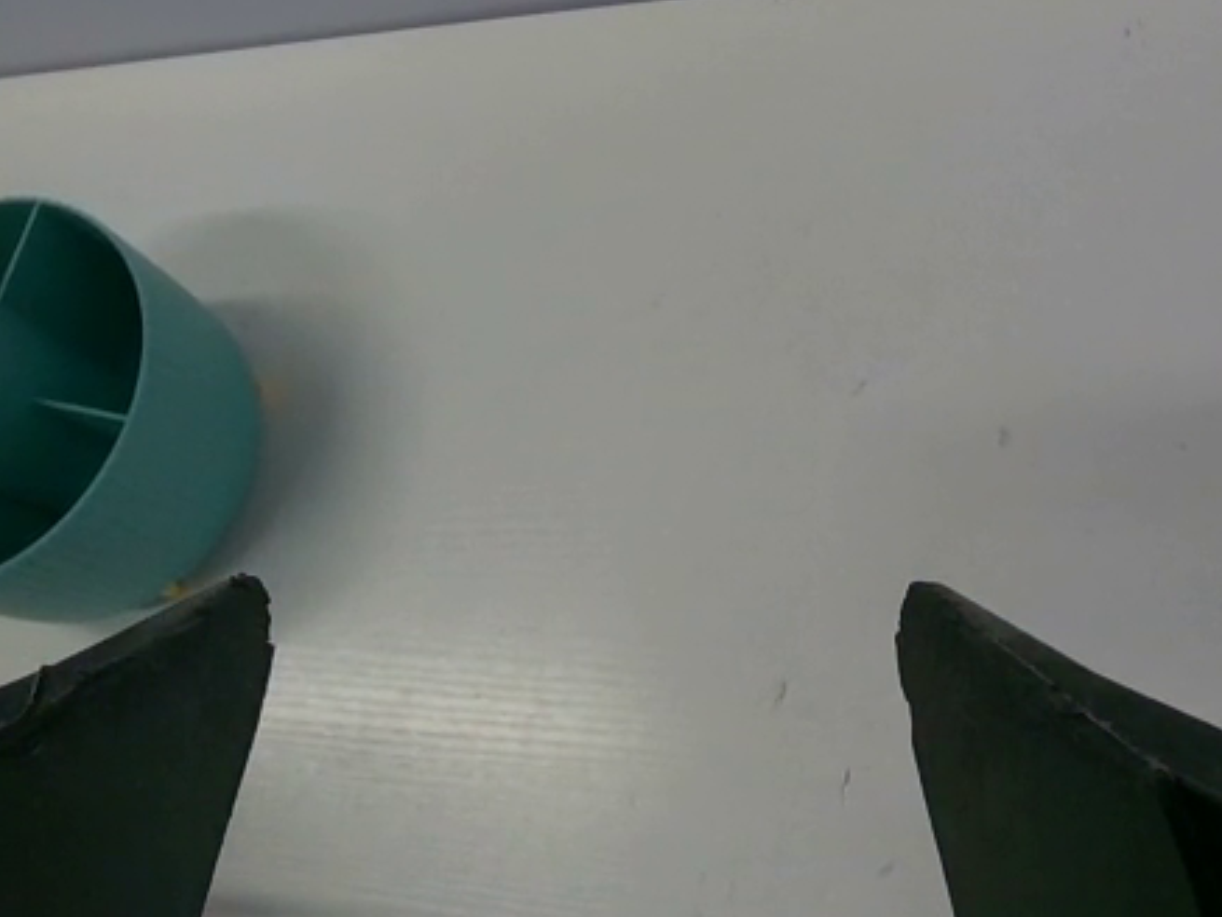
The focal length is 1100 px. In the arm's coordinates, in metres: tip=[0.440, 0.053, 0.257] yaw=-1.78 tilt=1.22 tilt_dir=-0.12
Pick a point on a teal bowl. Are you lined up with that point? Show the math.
Teal bowl: pixel (26, 426)
Spot straight below the gripper: (780, 753)
Offset right in the image ≈ -0.241 m
Offset up in the image ≈ 0.104 m
Image right, in the arm's axes = (cos(yaw), sin(yaw)) = (cos(-1.78), sin(-1.78)) = (-0.208, -0.978)
Image up, in the arm's axes = (-sin(yaw), cos(yaw)) = (0.978, -0.208)
Move = offset right × image right + offset up × image up = -0.241 × (-0.208, -0.978) + 0.104 × (0.978, -0.208) = (0.152, 0.214) m
Target = tip + move = (0.440, 0.053) + (0.152, 0.214) = (0.592, 0.267) m
Length of the move = √(0.152² + 0.214²) = 0.262 m
Lined up (within 0.02 m)? 0.262 ≥ 0.02, so no
